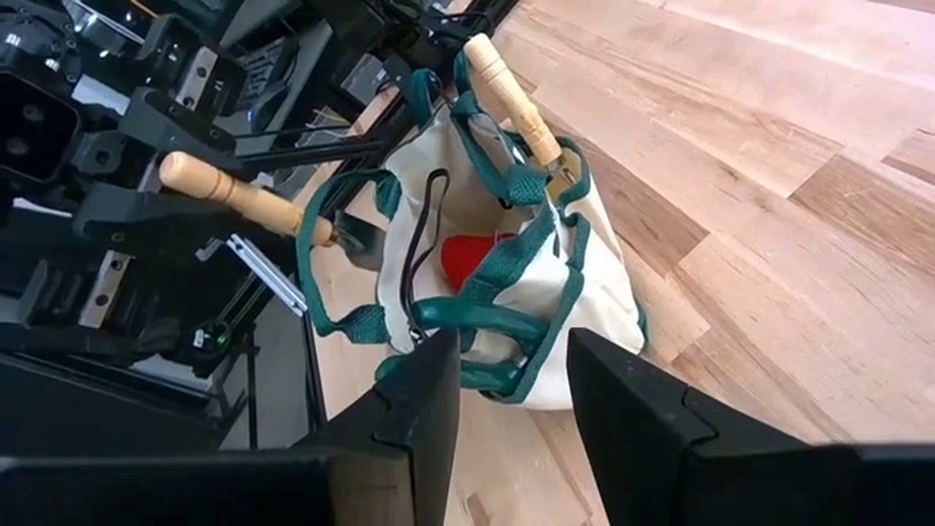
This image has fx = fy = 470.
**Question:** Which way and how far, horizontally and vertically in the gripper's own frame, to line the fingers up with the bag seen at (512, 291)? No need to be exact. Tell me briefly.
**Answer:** Go 1 cm right and 4 cm down.

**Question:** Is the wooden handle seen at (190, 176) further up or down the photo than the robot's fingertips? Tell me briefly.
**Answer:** The wooden handle seen at (190, 176) is further up in the photo.

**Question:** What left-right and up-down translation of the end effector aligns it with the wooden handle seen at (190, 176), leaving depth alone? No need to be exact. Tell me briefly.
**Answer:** Just 14 cm left and 2 cm up.

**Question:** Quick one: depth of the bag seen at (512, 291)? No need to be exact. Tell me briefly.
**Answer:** About 24 cm from the camera.

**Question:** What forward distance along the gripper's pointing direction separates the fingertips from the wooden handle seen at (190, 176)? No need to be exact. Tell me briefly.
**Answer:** 12 cm from the fingertips.

